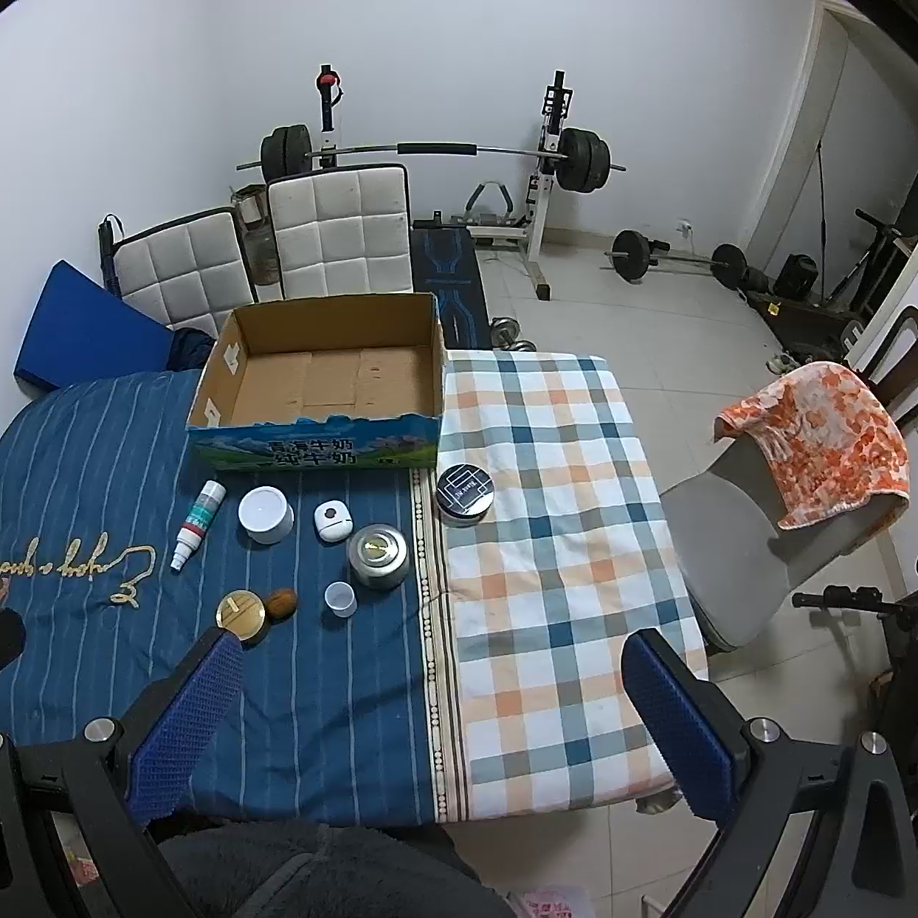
Question: Was the camera aimed too far left to have the gold disc centred?
Answer: No

Question: Where should a robot be, right or left of the white round jar, to push it away from the side edge of the picture it's nearest?
Answer: Left

